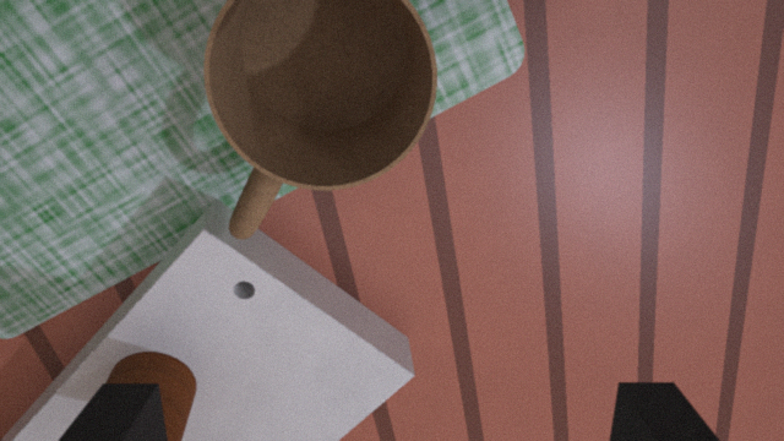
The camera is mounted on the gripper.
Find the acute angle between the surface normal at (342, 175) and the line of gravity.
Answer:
roughly 90°
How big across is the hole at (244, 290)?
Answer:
roughly 9 millimetres
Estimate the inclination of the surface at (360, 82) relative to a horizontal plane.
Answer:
roughly 0°
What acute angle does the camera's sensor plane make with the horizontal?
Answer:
roughly 27°
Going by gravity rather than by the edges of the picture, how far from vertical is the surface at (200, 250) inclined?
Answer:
roughly 90°
